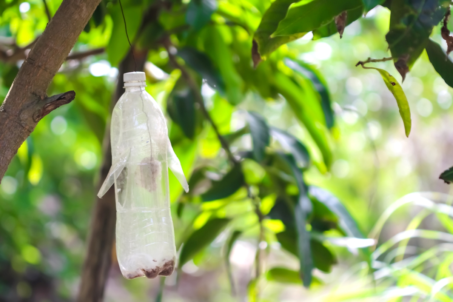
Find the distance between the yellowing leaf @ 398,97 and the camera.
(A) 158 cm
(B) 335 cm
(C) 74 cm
C
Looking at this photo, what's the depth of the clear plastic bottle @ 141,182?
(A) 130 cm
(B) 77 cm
B
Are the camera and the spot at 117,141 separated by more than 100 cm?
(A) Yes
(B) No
B
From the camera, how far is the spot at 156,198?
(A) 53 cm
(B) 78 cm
B
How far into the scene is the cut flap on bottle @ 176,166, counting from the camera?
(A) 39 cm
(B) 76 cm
B
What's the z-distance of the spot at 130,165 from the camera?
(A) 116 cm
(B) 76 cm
B
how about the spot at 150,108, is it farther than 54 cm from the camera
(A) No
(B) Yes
B
